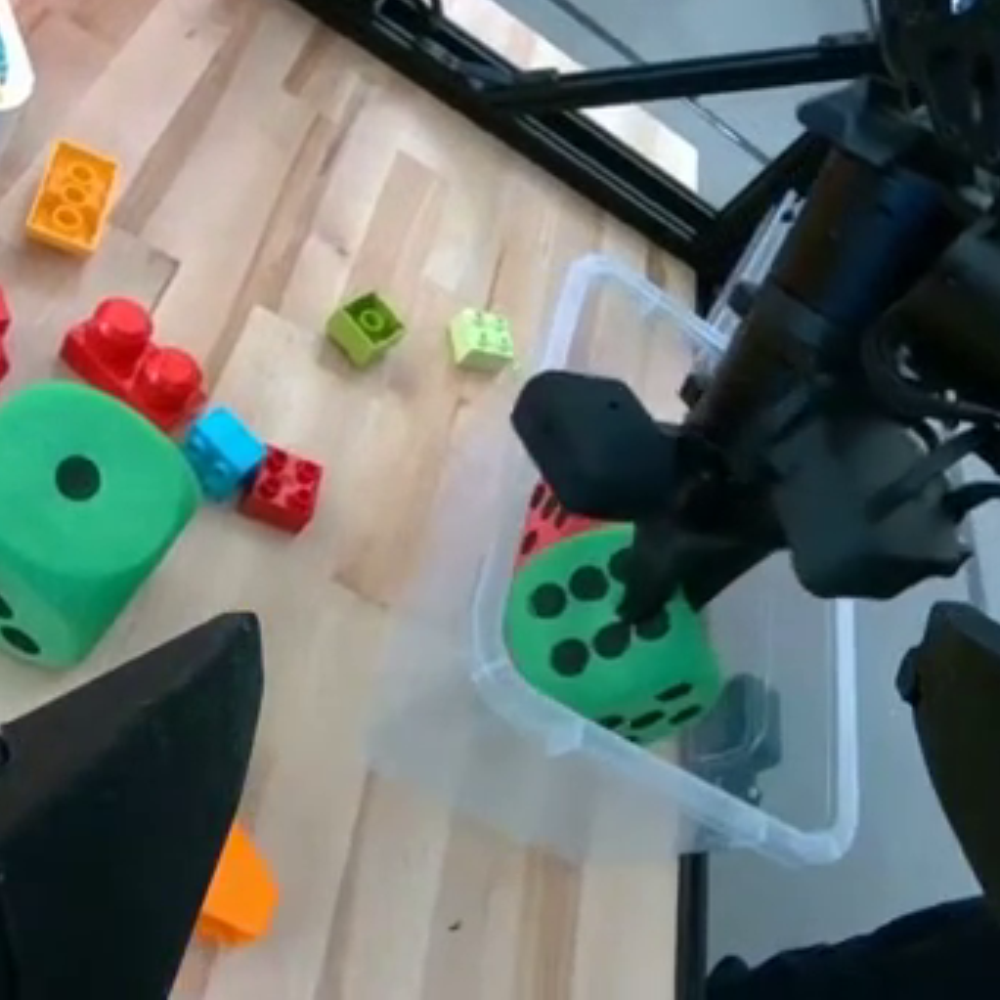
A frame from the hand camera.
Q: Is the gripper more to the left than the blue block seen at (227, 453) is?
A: No
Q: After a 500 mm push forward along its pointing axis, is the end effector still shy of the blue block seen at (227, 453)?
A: No
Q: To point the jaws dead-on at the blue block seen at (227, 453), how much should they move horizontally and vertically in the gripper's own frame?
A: Left by 136 mm / down by 81 mm
